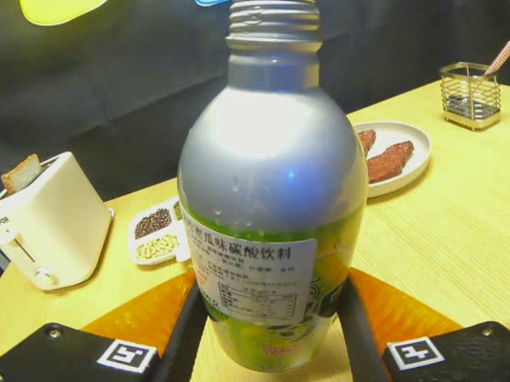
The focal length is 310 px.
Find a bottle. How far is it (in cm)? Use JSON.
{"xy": [272, 194], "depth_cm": 7.6}
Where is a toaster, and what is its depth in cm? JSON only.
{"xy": [50, 231], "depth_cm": 29.3}
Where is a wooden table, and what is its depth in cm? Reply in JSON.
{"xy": [493, 213], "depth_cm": 26.6}
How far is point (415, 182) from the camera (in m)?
0.368
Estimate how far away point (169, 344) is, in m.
0.077
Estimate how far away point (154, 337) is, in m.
0.080
